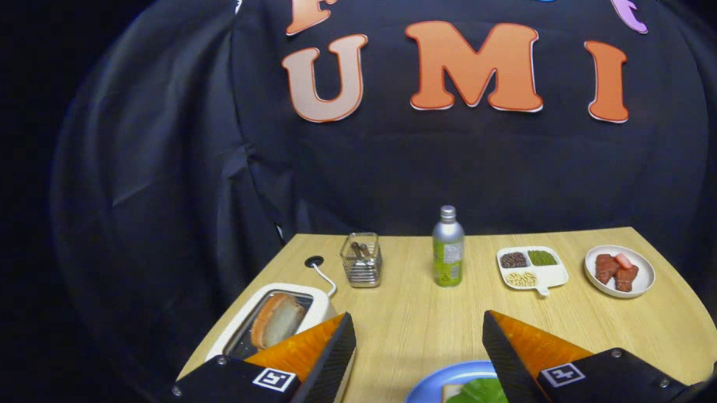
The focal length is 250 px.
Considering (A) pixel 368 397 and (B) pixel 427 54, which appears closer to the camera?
(A) pixel 368 397

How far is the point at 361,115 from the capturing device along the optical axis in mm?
724

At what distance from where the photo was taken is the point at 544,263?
45.4cm

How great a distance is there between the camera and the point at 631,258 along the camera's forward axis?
33.5 centimetres

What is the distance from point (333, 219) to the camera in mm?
983

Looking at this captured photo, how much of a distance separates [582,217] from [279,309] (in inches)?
33.99

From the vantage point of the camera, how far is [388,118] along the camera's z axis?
27.37 inches

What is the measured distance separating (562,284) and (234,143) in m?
1.127

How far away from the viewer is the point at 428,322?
15.91 inches

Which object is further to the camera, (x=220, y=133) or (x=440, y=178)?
(x=220, y=133)

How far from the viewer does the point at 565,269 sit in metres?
0.413

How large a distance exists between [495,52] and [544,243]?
2.022 feet

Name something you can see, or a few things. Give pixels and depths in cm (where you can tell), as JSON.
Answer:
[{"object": "toaster", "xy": [255, 312]}, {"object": "table", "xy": [411, 312], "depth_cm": 43.7}, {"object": "bottle", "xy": [447, 246], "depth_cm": 43.9}]

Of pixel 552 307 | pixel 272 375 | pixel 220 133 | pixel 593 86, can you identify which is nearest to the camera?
pixel 272 375

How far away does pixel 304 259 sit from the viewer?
691 mm

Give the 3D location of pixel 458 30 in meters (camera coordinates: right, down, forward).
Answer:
(0.224, -0.532, 0.490)

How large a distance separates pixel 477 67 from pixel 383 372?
792 millimetres

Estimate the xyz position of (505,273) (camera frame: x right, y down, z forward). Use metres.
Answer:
(0.313, 0.182, 0.465)
